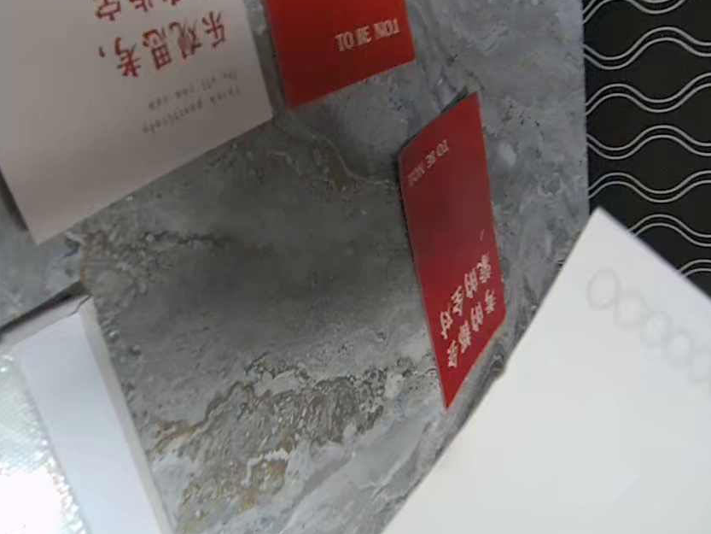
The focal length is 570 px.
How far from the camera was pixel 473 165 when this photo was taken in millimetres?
338

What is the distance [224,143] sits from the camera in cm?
18.2

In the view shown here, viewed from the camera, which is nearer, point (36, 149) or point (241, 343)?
point (36, 149)

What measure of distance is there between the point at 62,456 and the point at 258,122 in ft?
0.369

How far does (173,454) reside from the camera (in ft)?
0.554

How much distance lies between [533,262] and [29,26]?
38.0 cm

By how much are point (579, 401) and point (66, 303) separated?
12.1 centimetres

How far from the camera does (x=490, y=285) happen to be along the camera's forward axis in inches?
14.46

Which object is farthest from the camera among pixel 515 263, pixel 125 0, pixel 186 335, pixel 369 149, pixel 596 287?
pixel 515 263

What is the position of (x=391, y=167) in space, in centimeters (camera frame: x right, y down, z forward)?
(1.6, -4.3, 26.6)

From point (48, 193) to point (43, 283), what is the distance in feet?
0.066

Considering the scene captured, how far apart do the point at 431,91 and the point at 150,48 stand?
0.169 meters

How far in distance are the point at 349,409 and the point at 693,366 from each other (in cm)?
14.4

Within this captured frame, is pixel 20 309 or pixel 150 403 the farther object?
pixel 150 403

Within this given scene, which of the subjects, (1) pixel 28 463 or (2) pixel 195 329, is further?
(2) pixel 195 329

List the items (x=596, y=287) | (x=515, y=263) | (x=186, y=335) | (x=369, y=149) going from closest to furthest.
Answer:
1. (x=596, y=287)
2. (x=186, y=335)
3. (x=369, y=149)
4. (x=515, y=263)

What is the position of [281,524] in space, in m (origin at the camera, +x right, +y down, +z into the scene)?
(-0.028, 0.089, 0.210)

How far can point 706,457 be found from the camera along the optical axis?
0.447 feet

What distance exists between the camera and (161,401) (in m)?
0.165

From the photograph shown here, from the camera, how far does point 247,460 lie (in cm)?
19.5

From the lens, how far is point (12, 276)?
0.423 feet

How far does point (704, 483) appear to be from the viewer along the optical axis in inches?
5.45

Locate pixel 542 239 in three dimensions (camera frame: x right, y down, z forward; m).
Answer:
(0.146, -0.020, 0.461)
